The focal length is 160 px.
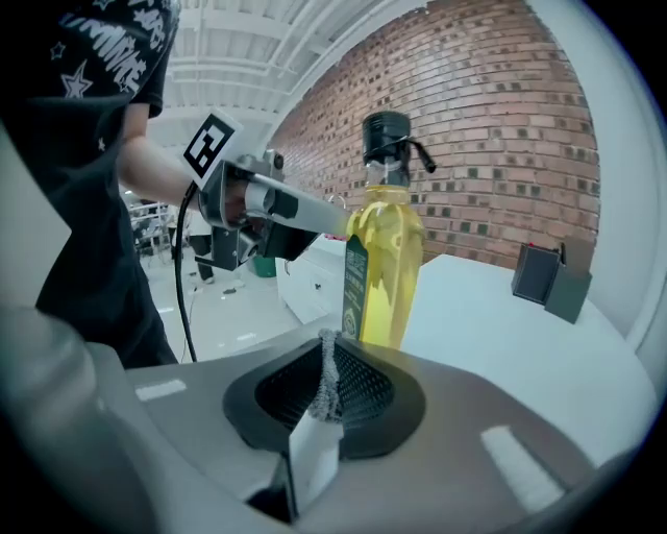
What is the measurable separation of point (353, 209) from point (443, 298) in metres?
0.958

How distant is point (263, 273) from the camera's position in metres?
1.992

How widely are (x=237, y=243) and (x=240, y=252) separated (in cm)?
1.0

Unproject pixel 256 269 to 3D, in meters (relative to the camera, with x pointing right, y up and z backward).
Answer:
(-0.991, -0.105, -1.993)

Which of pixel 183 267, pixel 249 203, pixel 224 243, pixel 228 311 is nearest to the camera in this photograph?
pixel 249 203

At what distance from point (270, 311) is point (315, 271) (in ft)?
2.946

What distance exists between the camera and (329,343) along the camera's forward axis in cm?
10.3

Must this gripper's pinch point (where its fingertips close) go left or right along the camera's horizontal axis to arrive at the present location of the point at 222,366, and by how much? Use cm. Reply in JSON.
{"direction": "left", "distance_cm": 4.5}

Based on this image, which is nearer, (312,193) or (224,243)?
(224,243)

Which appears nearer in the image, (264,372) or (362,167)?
(264,372)

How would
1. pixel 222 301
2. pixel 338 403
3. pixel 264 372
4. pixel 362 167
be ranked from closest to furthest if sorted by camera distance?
1. pixel 264 372
2. pixel 338 403
3. pixel 362 167
4. pixel 222 301

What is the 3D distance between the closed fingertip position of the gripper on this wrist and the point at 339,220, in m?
0.092

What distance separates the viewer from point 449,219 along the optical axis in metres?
0.612

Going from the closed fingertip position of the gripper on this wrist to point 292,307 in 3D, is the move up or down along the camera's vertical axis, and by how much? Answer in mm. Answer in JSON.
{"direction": "down", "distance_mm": 284}

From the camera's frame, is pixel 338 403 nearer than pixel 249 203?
Yes

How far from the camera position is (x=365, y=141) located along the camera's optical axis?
9.1 cm

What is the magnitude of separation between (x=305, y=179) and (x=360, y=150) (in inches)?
31.68

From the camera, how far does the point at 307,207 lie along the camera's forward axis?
0.124 metres

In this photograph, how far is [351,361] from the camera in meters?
0.083

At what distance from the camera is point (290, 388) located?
7.0 centimetres

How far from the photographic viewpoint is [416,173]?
0.691m

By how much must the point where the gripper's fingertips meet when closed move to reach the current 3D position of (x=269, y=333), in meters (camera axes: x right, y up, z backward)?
(-0.463, -0.494, -0.993)

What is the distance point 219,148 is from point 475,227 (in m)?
0.831

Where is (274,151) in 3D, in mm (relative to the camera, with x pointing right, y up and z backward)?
(-62, 122, -149)

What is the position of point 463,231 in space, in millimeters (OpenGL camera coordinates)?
(588, 137, -572)

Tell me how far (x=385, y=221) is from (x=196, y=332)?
1.618 metres

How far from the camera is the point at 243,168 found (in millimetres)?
115
